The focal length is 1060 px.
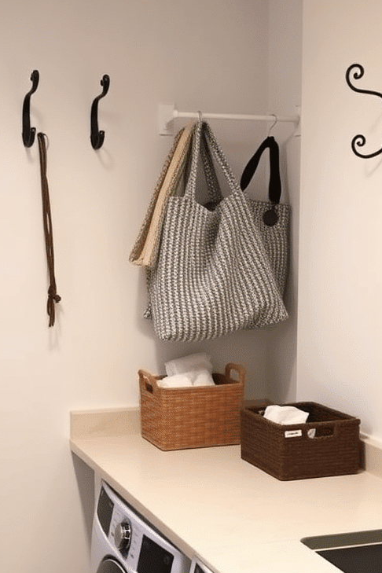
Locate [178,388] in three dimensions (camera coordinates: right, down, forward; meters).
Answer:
(-0.04, 0.28, 2.92)

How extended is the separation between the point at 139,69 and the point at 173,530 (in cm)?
151

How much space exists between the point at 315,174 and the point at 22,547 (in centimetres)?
137

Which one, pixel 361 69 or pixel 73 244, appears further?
pixel 73 244

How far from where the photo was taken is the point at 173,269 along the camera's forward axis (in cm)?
298

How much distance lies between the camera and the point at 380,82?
2.54m

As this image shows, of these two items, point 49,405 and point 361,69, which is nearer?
point 361,69

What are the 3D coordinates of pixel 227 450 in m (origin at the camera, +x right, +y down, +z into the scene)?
(0.10, 0.45, 2.90)

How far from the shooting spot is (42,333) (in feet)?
10.1

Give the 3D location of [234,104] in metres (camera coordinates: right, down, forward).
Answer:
(0.13, -0.55, 3.25)

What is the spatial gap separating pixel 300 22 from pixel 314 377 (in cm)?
102

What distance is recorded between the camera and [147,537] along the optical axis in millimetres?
2334

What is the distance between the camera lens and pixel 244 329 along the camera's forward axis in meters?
3.19

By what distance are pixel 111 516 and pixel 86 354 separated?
0.65m

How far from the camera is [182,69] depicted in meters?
3.19

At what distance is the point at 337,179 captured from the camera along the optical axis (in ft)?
9.08

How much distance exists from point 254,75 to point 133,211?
22.3 inches

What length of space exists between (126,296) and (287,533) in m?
1.21

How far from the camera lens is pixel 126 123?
3.14 m

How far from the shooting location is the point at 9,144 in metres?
3.02

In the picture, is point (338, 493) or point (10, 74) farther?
point (10, 74)
